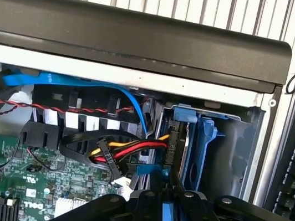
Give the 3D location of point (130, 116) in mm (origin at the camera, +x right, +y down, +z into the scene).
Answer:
(-16, 7, 211)

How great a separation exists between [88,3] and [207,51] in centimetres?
8.2

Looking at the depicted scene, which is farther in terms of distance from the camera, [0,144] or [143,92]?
[0,144]

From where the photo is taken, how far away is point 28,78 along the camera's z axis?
0.496ft

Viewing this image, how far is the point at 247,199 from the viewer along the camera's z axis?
153 millimetres

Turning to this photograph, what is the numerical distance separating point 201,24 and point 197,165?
0.12m

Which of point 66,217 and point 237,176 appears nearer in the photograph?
point 66,217

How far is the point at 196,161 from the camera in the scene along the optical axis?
0.20 metres

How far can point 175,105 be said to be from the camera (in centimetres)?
16.0

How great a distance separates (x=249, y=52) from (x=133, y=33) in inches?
2.96

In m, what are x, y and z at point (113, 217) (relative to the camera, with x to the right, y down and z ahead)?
(-0.015, 0.046, 0.092)

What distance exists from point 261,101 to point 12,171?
320 millimetres

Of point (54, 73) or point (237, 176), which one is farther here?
point (237, 176)

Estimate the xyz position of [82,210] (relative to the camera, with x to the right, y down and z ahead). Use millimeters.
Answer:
(-28, 42, 91)

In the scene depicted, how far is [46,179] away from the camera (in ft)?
0.99

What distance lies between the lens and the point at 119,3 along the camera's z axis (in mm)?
305

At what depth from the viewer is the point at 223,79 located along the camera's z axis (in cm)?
14.3

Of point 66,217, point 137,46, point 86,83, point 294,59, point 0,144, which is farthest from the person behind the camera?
point 294,59

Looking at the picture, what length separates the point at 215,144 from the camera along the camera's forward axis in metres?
0.22

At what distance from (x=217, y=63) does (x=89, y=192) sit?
0.26 m

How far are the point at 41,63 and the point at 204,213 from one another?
12.7 cm

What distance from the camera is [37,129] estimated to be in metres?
0.22

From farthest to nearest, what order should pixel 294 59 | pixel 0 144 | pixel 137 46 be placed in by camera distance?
pixel 294 59 → pixel 0 144 → pixel 137 46
